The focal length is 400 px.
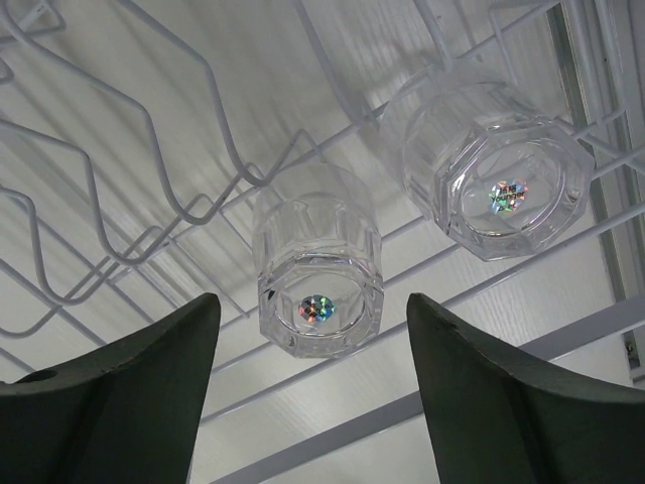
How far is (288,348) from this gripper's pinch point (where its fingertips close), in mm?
23

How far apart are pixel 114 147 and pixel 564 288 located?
0.294 metres

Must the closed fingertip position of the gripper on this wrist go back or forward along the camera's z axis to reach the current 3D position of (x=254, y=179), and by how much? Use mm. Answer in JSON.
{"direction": "forward", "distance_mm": 70}

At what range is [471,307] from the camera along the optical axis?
272 mm

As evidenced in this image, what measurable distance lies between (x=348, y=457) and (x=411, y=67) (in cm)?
32.0

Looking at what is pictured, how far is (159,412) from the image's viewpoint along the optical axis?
3.69 inches

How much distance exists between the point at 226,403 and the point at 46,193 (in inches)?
7.65

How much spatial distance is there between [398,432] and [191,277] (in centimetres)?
22.2

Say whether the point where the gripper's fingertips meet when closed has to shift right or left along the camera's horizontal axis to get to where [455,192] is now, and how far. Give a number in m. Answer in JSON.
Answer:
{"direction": "right", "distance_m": 0.046}

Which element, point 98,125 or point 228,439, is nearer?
point 98,125

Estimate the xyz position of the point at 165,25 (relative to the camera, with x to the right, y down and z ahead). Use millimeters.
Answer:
(-72, -101, 180)

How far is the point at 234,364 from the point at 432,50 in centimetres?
23.6

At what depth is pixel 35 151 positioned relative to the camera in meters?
0.205

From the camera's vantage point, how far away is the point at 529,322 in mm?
282

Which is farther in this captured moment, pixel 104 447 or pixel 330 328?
pixel 330 328

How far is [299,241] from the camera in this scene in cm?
14.9

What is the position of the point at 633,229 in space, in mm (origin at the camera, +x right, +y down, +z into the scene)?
(199, -10, 250)

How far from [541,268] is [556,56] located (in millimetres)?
131

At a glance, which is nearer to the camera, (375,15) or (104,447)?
(104,447)

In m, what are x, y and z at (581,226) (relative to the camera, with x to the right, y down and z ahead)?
(0.163, -0.012, 0.246)

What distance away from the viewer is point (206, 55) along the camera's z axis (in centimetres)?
18.7

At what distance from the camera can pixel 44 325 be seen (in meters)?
0.261

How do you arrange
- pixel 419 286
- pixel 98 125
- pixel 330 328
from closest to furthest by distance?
pixel 330 328 → pixel 98 125 → pixel 419 286

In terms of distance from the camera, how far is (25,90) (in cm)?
19.0

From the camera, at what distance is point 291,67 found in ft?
0.628

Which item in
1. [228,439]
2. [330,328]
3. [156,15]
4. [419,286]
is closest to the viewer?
[330,328]

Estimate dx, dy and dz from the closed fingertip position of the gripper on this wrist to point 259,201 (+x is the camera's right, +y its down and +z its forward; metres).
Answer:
(-0.032, -0.045, 0.072)
